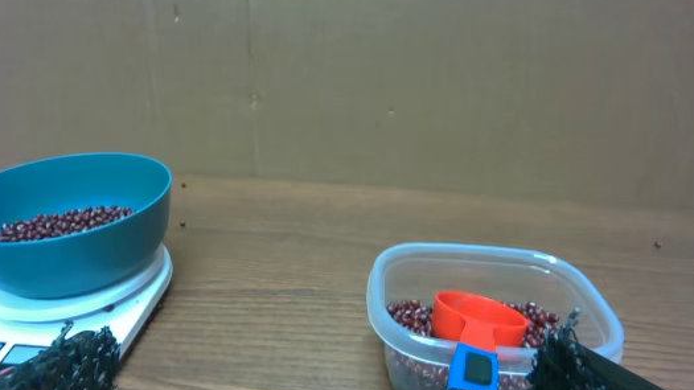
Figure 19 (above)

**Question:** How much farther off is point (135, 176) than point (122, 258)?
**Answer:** 9.3 centimetres.

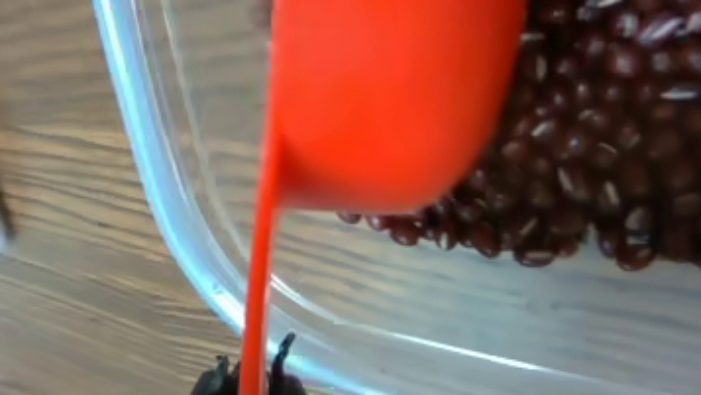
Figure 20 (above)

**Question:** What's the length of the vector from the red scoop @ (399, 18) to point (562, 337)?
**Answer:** 12.6 centimetres.

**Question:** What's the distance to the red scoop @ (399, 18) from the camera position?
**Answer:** 8.3 centimetres.

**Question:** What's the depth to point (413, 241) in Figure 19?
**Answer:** 49.4 centimetres.

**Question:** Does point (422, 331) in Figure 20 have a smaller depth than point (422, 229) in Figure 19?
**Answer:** Yes.

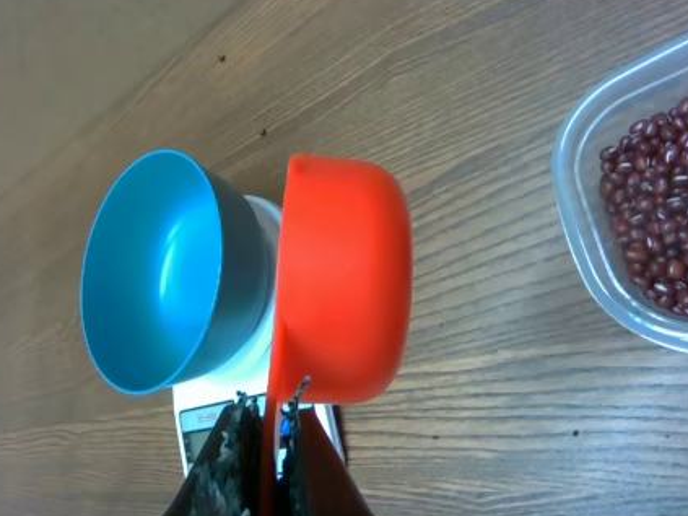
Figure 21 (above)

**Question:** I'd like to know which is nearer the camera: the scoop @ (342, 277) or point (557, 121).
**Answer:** The scoop @ (342, 277).

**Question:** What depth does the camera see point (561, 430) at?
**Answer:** 28.4 centimetres.

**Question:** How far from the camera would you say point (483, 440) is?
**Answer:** 30.5 centimetres.

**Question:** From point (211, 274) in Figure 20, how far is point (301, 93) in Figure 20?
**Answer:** 5.4 centimetres.

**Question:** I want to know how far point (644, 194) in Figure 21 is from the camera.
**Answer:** 23.9 centimetres.

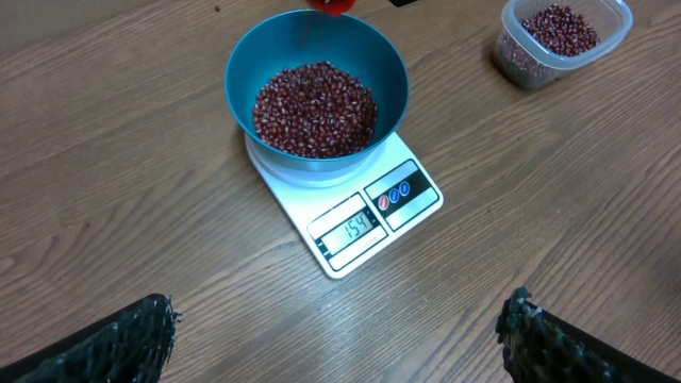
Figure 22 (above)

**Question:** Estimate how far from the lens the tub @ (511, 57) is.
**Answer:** 43.0 centimetres.

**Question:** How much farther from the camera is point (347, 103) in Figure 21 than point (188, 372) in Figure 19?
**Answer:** 9.2 centimetres.

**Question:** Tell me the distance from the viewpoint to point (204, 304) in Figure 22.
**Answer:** 32.7 centimetres.

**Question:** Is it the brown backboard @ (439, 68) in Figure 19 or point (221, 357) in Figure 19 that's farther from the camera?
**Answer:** The brown backboard @ (439, 68) in Figure 19.

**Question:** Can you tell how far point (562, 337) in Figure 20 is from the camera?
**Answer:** 18.1 centimetres.

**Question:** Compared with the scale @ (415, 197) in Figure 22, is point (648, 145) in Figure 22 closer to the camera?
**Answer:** No.

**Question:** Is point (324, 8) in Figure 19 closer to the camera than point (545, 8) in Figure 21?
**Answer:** No.

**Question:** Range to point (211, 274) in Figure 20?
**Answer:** 12.2 centimetres.

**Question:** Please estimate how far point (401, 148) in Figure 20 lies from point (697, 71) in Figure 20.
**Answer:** 5.9 centimetres.

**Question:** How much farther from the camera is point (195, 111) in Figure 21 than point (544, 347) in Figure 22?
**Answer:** 43.4 centimetres.

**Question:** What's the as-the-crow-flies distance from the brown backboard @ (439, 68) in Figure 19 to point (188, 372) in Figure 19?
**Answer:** 44.8 centimetres.

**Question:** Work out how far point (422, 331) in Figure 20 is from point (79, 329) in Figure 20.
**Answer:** 18.0 centimetres.

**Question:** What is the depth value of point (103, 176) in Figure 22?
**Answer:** 36.4 centimetres.

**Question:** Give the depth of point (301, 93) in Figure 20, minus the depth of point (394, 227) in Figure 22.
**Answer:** -27.6 centimetres.

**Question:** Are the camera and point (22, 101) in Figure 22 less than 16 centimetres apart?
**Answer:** No.

